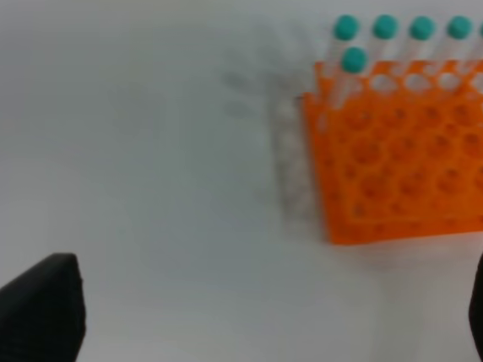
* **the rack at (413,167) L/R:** right
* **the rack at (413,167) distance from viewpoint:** 47cm
